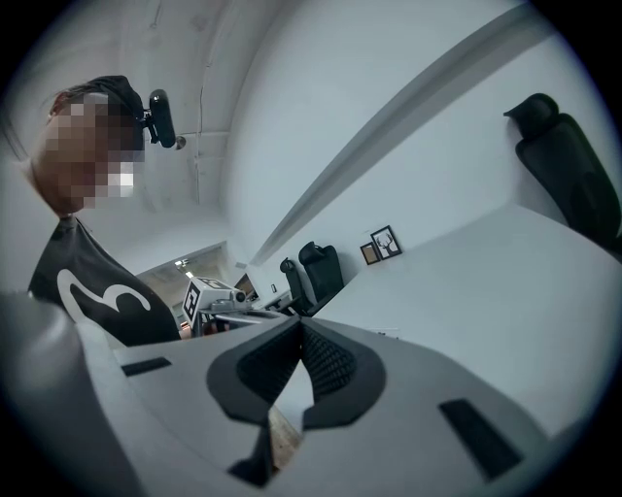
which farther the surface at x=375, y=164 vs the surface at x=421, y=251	the surface at x=375, y=164
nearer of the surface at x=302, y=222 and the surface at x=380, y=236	the surface at x=380, y=236
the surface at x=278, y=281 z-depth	92 inches
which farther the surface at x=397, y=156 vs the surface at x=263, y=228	the surface at x=263, y=228
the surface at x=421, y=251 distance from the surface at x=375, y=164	22 inches
